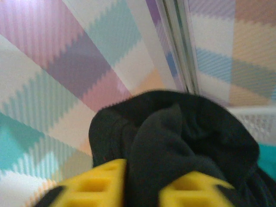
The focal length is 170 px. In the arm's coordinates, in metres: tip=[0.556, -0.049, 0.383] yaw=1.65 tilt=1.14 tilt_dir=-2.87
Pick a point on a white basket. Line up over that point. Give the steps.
White basket: pixel (254, 121)
Spot straight below the gripper: (138, 168)
Gap right in the image ≈ 0.144 m
Gap up in the image ≈ 0.151 m
Image right, in the arm's axes = (cos(yaw), sin(yaw)) = (cos(1.65), sin(1.65)) = (-0.079, 0.997)
Image up, in the arm's axes = (-sin(yaw), cos(yaw)) = (-0.997, -0.079)
Move = gap right · image right + gap up · image up = 0.144 · (-0.079, 0.997) + 0.151 · (-0.997, -0.079) = (-0.162, 0.132) m
New position = tip + move = (0.556, -0.049) + (-0.162, 0.132) = (0.394, 0.083) m
Distance to move = √((-0.162)² + 0.132²) = 0.209 m
Lined up before the move (within 0.02 m)? 0.209 ≥ 0.02, so no
